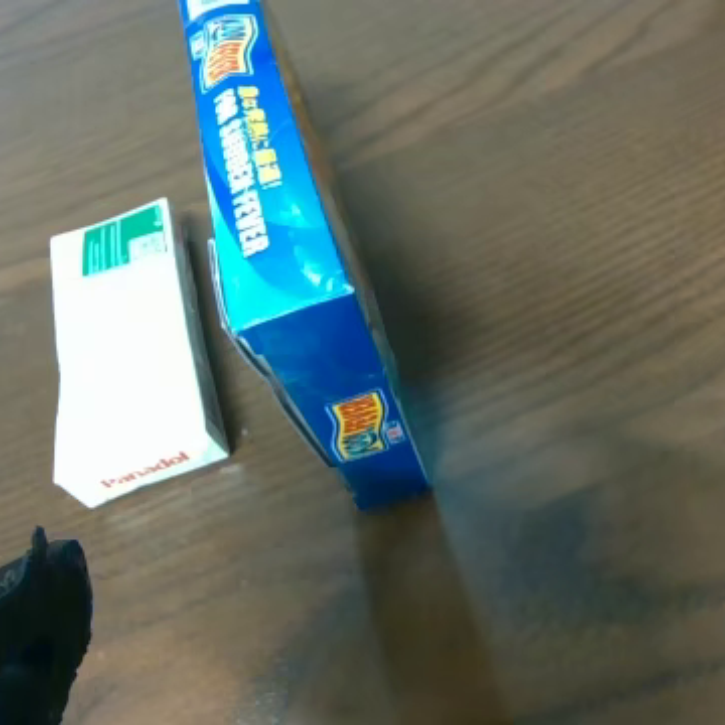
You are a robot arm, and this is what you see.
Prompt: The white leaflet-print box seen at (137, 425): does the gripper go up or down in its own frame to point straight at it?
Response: Move down.

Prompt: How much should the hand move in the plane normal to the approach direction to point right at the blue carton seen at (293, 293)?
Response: Shift 2.2 cm to the left and 3.2 cm up.

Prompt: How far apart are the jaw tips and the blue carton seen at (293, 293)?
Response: Looks like 5.9 cm.

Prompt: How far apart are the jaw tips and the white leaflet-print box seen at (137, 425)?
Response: Looks like 14.6 cm.

